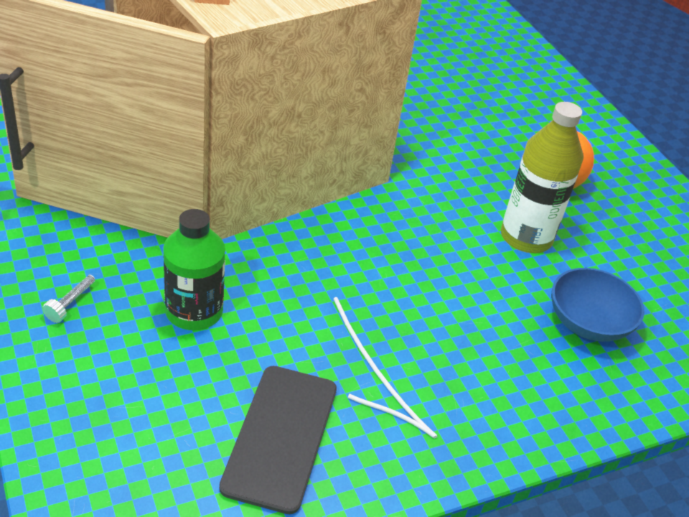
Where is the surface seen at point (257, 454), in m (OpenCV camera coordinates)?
(-0.082, 0.183, 0.871)

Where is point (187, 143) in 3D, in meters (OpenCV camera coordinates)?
(-0.165, -0.121, 0.979)

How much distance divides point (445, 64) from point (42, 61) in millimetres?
673

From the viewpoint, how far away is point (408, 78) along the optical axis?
1.393 metres

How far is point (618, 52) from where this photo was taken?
309.4 cm

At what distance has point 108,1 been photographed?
2432 millimetres

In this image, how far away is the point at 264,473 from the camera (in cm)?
85.7

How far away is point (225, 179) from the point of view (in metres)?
1.031

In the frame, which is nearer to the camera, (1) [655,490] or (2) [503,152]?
(2) [503,152]

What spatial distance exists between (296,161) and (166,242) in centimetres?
21.0

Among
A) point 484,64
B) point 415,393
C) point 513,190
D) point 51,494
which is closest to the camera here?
point 51,494

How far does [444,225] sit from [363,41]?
261 millimetres

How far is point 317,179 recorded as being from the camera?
1122 millimetres

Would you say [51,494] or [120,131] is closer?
[51,494]

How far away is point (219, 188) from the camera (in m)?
1.035

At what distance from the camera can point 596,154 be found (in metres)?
1.304

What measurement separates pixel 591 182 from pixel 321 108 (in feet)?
1.376
